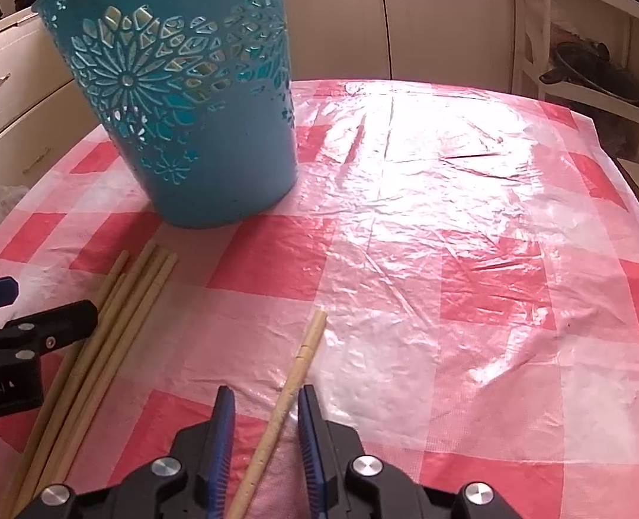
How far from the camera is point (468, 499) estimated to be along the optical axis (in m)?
0.061

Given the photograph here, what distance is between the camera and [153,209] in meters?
0.228

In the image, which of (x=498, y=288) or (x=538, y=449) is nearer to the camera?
(x=538, y=449)

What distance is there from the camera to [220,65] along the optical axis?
0.459 feet

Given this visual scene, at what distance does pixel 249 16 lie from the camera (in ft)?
0.436

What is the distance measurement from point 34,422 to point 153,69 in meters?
0.173

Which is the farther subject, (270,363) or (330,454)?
(270,363)

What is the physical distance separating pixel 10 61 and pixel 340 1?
1.062m

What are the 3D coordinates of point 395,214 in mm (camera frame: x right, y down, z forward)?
(42, -25, 195)

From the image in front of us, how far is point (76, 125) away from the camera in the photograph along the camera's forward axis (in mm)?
1105

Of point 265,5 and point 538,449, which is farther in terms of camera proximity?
point 265,5

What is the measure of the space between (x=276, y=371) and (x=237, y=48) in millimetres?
139

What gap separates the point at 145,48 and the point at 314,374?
0.150m

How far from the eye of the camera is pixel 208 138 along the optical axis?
163 mm

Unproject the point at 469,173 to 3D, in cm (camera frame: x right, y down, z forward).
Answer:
(9.7, -5.7, 21.6)

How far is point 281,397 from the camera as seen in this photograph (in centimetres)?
12.7

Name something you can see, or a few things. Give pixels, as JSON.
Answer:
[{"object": "single chopstick", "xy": [298, 375]}]

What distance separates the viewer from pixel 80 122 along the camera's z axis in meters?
1.124
